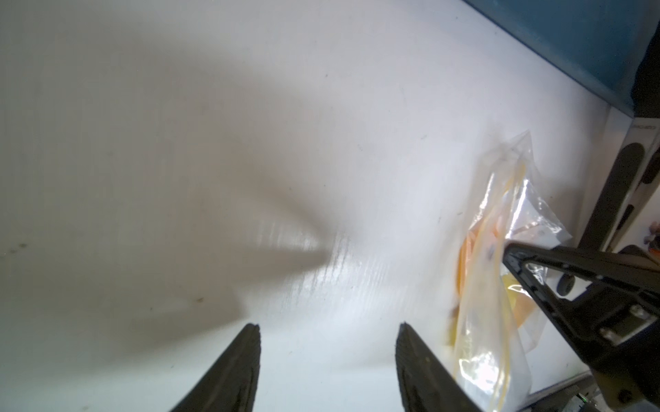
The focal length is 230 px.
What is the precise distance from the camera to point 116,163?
2.93 inches

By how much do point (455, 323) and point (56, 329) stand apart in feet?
0.713

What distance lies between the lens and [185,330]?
0.097 metres

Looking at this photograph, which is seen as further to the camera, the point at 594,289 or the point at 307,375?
the point at 594,289

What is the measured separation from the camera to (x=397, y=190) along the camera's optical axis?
0.120 meters

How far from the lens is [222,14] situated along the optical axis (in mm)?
75

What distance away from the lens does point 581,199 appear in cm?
20.8

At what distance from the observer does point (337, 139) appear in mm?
101

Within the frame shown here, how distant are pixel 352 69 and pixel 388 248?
0.086m

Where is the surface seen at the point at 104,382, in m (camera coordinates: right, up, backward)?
(-0.087, -0.065, -0.089)

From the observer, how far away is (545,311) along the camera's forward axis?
172 mm

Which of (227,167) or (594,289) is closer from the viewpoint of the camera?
(227,167)

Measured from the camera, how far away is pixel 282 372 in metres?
0.122

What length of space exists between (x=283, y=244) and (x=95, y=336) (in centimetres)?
7.4

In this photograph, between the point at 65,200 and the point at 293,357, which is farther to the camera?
the point at 293,357

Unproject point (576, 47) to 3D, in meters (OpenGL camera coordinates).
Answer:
(0.154, 0.092, -0.143)

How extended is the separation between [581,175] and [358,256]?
0.220 m
